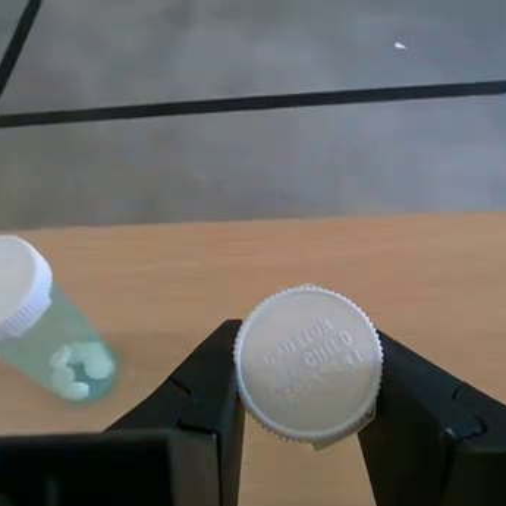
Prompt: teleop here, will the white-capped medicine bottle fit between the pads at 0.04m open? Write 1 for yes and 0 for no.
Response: 1

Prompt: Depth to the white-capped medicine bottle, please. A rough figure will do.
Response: About 0.08m

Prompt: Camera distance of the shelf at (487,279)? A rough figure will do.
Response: About 0.17m

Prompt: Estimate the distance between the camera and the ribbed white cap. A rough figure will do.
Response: About 0.08m

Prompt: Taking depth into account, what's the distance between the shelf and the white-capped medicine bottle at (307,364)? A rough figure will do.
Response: About 0.11m

